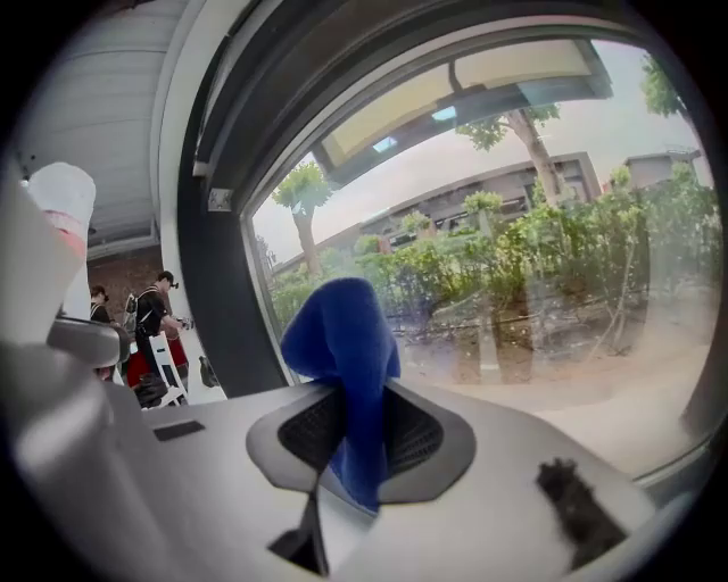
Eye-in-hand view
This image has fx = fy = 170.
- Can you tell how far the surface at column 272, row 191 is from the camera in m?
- Around 0.232m.
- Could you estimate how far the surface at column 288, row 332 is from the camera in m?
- It's roughly 0.110m from the lens.
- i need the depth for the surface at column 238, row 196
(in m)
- 0.226m or so.
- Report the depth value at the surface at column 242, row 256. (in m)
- The camera is 0.282m from the surface at column 242, row 256.
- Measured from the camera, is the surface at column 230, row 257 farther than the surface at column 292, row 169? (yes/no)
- yes
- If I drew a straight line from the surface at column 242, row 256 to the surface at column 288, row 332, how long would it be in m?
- 0.267m
